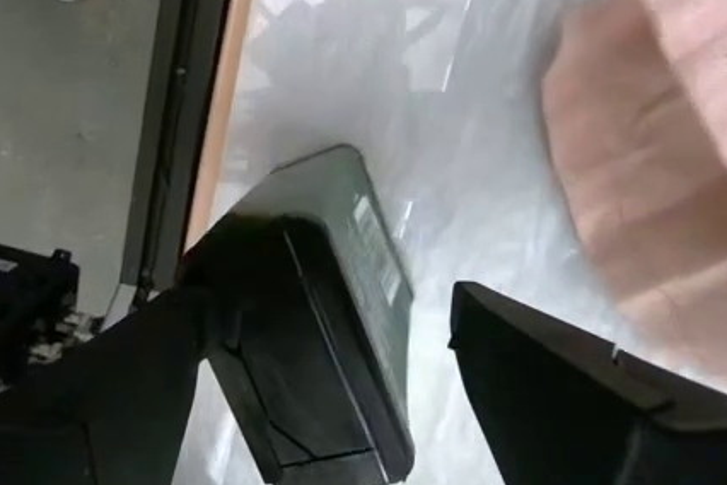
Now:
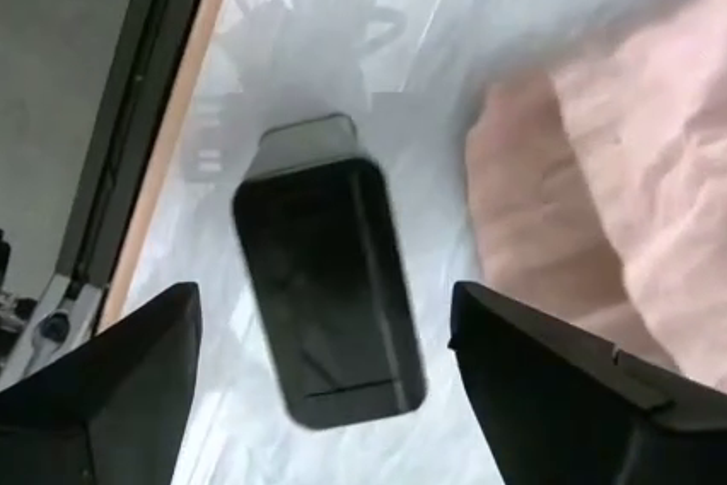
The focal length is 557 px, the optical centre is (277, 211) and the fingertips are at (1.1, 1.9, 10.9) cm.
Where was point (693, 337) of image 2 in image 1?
out of view
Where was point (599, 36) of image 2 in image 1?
out of view
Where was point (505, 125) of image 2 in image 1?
[589, 59]
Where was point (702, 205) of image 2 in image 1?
out of view
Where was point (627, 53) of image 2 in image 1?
out of view
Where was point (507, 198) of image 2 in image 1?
[598, 146]
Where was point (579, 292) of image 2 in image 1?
[697, 242]
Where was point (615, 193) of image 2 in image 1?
out of view
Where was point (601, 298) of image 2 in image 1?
[726, 244]
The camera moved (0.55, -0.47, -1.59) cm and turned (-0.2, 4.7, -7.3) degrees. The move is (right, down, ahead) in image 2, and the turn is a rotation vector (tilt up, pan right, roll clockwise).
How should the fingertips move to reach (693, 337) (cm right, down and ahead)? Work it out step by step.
In image 1: out of view, so can't triangulate
Depth by eye ≈ 18.0 cm
Right of the camera ≈ 13.6 cm
Down from the camera ≈ 4.1 cm
From the fingertips = (right, down, depth) - fingertips = (13.6, 4.1, 18.0) - (1.1, 1.9, 10.9) = (12.5, 2.2, 7.1) cm
If I closed now, would that point be between the fingertips? no
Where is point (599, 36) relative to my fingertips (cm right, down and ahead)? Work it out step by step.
In image 1: out of view, so can't triangulate
Depth by eye ≈ 16.3 cm
Right of the camera = (x - centre x) × depth / focal length = (599 - 277) × 16.3 / 557 = 9.4 cm
Down from the camera = (y - centre y) × depth / focal length = (36 - 211) × 16.3 / 557 = -5.1 cm
From the fingertips = (right, down, depth) - fingertips = (9.4, -5.1, 16.3) - (1.1, 1.9, 10.9) = (8.3, -7.0, 5.4) cm
If I closed now, would that point be between the fingertips? no
